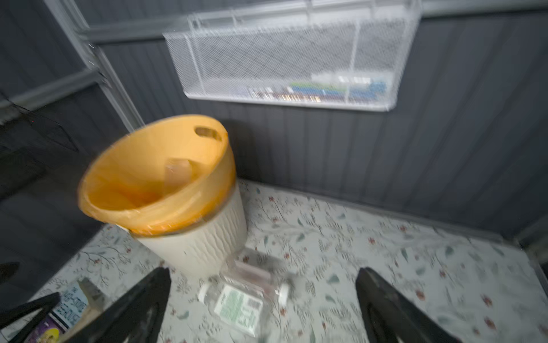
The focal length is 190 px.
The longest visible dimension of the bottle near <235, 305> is 15.7 centimetres.
